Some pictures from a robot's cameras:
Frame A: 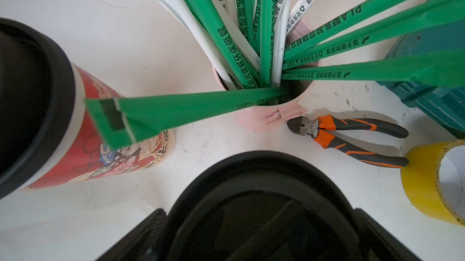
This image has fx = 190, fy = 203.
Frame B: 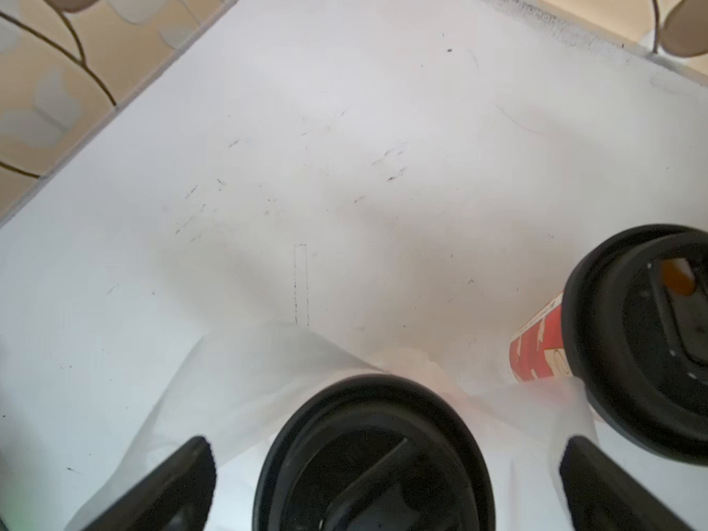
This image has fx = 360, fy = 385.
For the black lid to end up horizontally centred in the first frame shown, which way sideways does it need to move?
right
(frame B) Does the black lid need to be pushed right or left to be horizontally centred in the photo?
left
